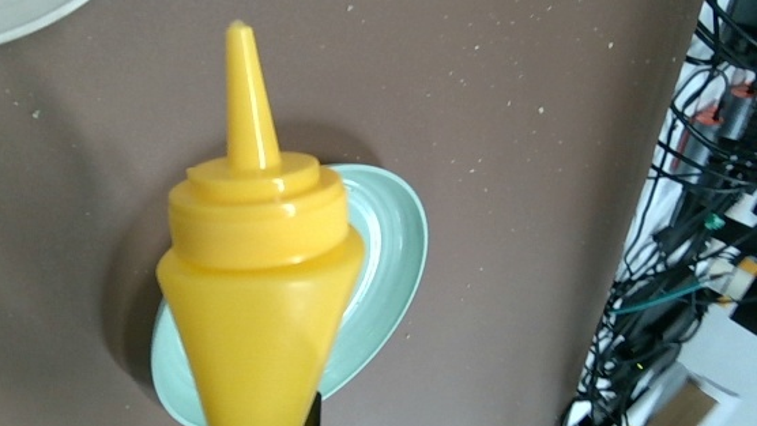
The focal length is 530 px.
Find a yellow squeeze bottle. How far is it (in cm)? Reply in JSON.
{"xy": [259, 270], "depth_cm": 10.6}
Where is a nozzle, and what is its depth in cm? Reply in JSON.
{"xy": [253, 146], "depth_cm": 11.0}
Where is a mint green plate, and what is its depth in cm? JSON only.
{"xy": [385, 214], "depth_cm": 35.1}
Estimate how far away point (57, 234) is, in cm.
23.8
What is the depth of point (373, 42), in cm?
29.1
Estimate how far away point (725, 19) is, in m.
0.515
